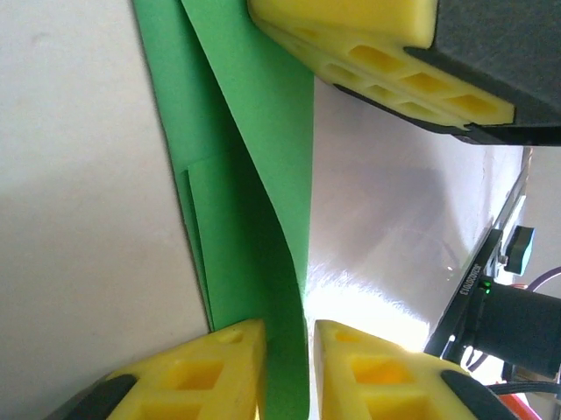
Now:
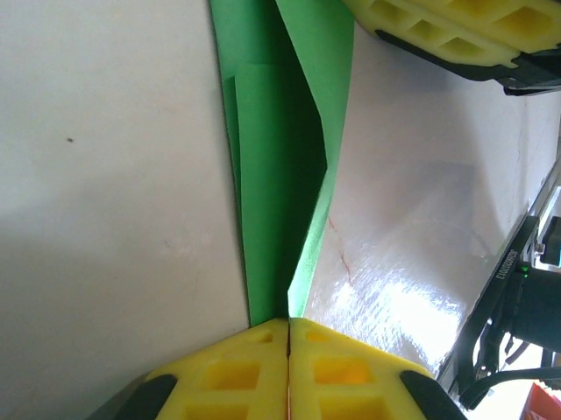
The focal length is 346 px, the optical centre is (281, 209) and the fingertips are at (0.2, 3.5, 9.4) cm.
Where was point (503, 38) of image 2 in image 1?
[454, 111]
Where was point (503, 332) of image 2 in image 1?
[465, 346]
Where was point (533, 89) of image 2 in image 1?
[488, 141]
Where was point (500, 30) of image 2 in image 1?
[450, 105]
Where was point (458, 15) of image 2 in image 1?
[409, 88]
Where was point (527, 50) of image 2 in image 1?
[477, 122]
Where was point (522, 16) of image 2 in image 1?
[469, 100]
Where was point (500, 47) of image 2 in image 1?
[453, 116]
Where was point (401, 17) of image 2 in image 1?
[357, 78]
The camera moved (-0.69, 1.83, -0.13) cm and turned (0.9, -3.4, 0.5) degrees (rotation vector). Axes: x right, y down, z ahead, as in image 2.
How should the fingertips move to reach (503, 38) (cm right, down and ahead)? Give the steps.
In image 1: (454, 111)
Lens distortion: small
Corrected for the turn = (454, 111) rotated by (-0.9, 3.4, -0.5) degrees = (479, 112)
Parallax in y = 112 - 38 = 74 px
Pixels from centre = 112 - 209 = -97 px
Depth = (focal length · move down - pixels from centre · move ahead) / parallax = (346 · 1.83 - (-97) · (-0.13)) / 74 = (633.18 - 12.61) / 74 = 620.57 / 74 = 8.4 cm
Right of the camera = (x - centre x) · depth / focal length = (503 - 281) · 8.4 / 346 = 5.4 cm
Down from the camera = (y - centre y) · depth / focal length = (38 - 209) · 8.4 / 346 = -4.2 cm
Offset = (right, down, depth) - fingertips = (5.4, -4.2, 8.4) - (0.2, 3.5, 9.4) = (5.2, -7.7, -1.0) cm
Between the fingers? no
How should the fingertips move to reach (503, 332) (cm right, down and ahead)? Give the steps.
In image 1: (465, 346)
Lens distortion: small
Corrected for the turn = (465, 346) rotated by (-0.9, 3.4, -0.5) degrees = (495, 355)
Parallax in y = 355 - 332 = 23 px
Pixels from centre = 355 - 209 = 146 px
Depth = (focal length · move down - pixels from centre · move ahead) / parallax = (346 · 1.83 - 146 · (-0.13)) / 23 = (633.18 - (-18.98)) / 23 = 652.16 / 23 = 28.4 cm
Right of the camera ≈ 18.6 cm
Down from the camera ≈ 10.3 cm
Offset = (right, down, depth) - fingertips = (18.6, 10.3, 28.4) - (0.2, 3.5, 9.4) = (18.4, 6.8, 19.0) cm
Between the fingers? no
